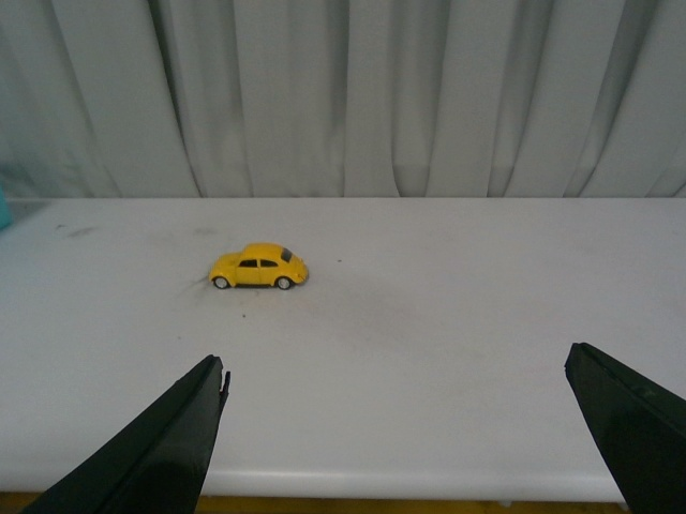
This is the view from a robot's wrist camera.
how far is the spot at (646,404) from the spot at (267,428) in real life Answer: About 35.7 cm.
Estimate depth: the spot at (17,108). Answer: About 63.5 cm.
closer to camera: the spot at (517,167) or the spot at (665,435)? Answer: The spot at (665,435).
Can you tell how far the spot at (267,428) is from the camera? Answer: About 38.7 cm.
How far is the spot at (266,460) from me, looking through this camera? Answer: About 35.9 cm.
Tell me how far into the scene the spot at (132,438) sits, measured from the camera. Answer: About 7.2 cm.
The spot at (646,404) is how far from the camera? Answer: About 7.6 cm.
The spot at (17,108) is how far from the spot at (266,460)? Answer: About 64.5 cm.
